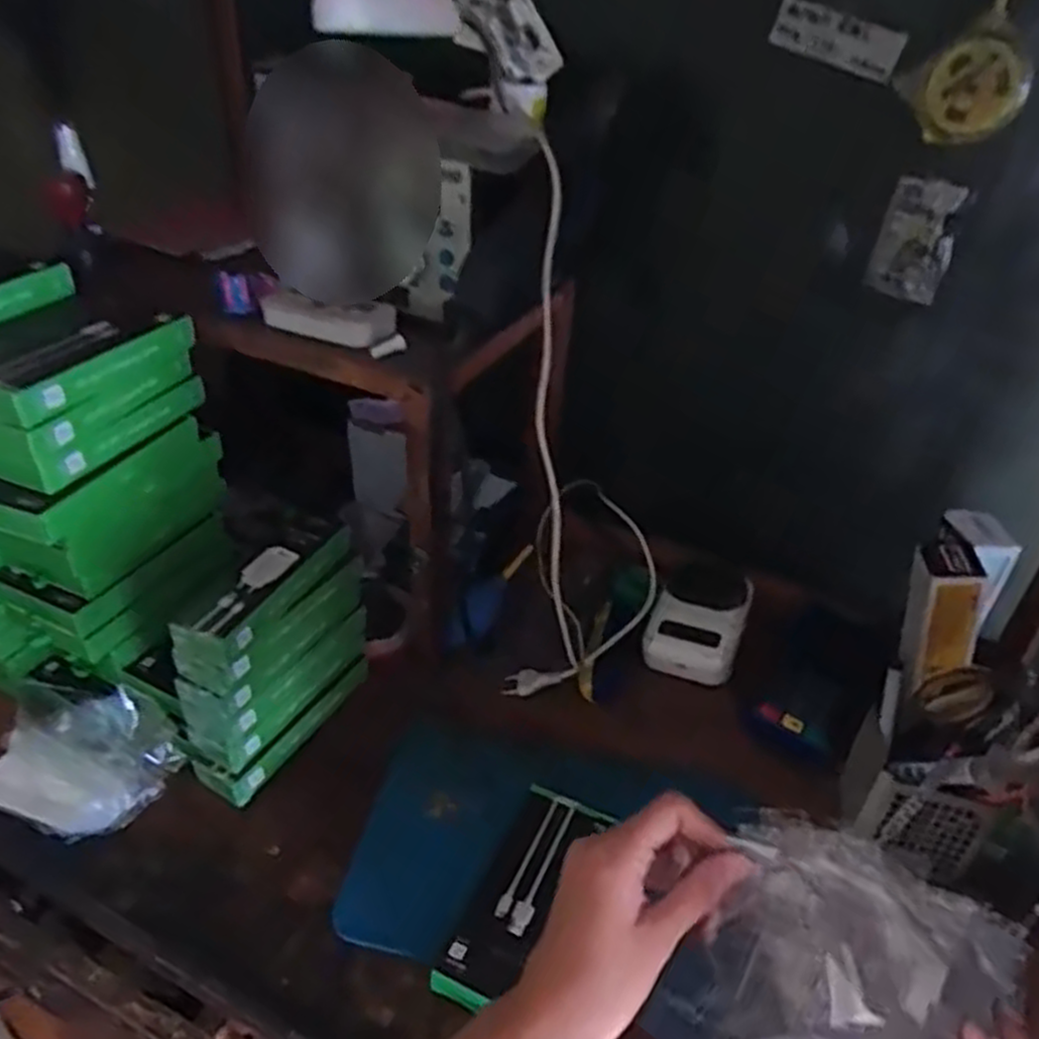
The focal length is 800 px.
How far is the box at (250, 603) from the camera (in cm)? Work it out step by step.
Edges: (187, 655), (337, 521)
Actual size: about 15.5 cm
Size in the image = sqrt((337 - 187)^2 + (655 - 521)^2) = 201 px
Depth = focal length * actual size / size in the image = 800 * 15.5 / 201 = 61.7 cm
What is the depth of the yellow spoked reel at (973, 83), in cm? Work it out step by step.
Edges: (915, 98), (1027, 98)
Actual size: about 7.5 cm
Size in the image = 1027 - 915 = 112 px
Depth = focal length * actual size / size in the image = 800 * 7.5 / 112 = 53.6 cm
